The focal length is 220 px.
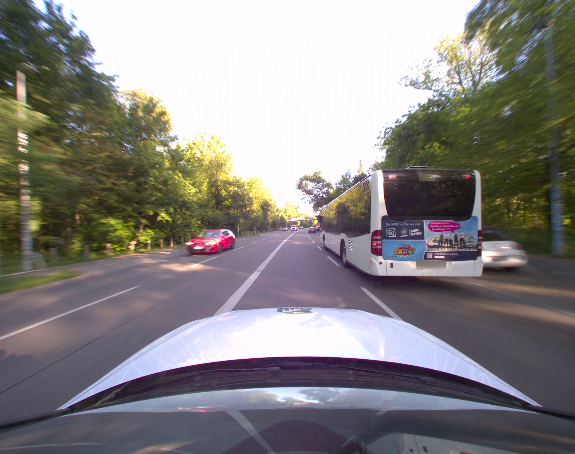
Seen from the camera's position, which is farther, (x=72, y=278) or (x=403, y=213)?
(x=72, y=278)

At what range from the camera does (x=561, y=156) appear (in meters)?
8.36

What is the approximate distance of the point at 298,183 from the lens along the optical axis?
57030mm

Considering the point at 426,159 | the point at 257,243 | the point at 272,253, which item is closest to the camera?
the point at 426,159

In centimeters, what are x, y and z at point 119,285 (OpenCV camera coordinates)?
(-485, 166, 605)

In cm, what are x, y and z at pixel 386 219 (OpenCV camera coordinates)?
(192, -13, 434)

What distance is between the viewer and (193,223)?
2381 cm

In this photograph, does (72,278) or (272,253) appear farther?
(272,253)

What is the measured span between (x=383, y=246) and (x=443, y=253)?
1163 millimetres

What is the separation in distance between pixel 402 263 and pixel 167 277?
22.0 ft

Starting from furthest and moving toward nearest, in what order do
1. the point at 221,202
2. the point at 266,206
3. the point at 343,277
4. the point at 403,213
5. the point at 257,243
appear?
the point at 266,206 → the point at 221,202 → the point at 257,243 → the point at 343,277 → the point at 403,213

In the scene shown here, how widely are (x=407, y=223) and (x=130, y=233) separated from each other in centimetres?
1794

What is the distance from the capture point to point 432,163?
4275mm

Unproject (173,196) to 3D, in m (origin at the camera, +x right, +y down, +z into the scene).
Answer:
(-9.69, -2.36, 17.69)

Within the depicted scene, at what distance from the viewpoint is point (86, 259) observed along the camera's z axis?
39.9ft

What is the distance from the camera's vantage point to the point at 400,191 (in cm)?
423

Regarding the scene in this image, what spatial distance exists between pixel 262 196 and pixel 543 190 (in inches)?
2516

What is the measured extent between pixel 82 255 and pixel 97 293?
1184cm

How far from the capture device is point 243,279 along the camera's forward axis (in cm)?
630

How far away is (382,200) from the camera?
439 cm

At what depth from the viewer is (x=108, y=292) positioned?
5.41m

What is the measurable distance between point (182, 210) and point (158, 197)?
204 centimetres

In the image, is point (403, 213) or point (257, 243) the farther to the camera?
point (257, 243)
